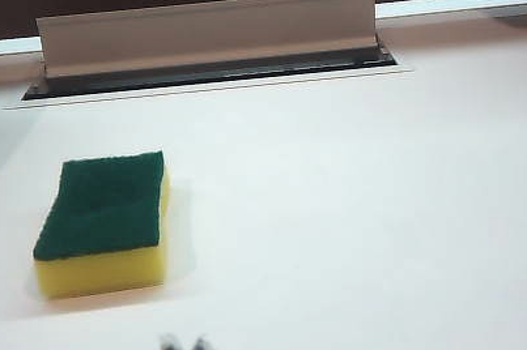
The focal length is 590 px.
Prompt: Which border of the frame, left or right, lies nearest the sponge?
Response: Left.

Prompt: For someone behind the camera facing the same way, is the sponge on their right-hand side?
Response: No.

